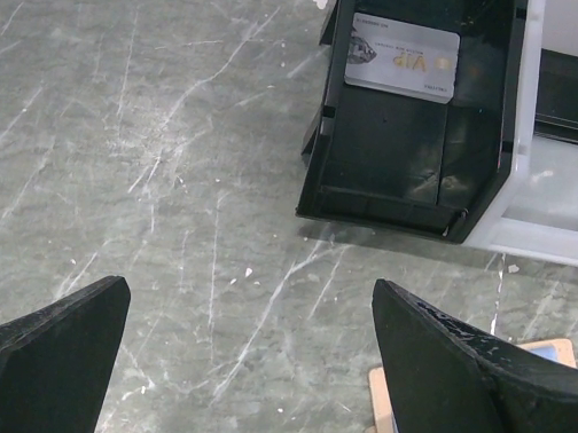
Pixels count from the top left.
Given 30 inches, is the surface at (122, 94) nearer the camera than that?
yes
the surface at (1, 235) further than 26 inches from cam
no
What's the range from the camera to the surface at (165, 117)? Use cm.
33.7 centimetres
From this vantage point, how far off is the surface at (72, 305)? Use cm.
11.4 centimetres
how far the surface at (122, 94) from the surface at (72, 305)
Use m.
0.260 metres
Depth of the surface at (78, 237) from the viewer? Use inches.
12.5 inches
